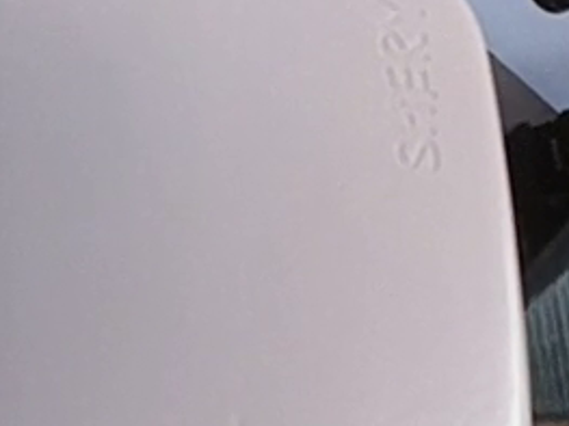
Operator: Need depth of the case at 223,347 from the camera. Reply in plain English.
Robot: The case at 223,347 has a depth from the camera of 75 millimetres.
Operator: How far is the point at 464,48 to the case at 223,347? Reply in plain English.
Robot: The direct distance between the point at 464,48 and the case at 223,347 works out to 50 millimetres.
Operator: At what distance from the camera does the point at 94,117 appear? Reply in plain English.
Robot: From where the picture was taken, the point at 94,117 is about 81 millimetres away.
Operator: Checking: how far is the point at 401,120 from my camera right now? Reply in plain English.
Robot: Relative to the camera, the point at 401,120 sits at a depth of 87 millimetres.
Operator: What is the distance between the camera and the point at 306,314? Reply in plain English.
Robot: The point at 306,314 appears at a camera distance of 78 millimetres.
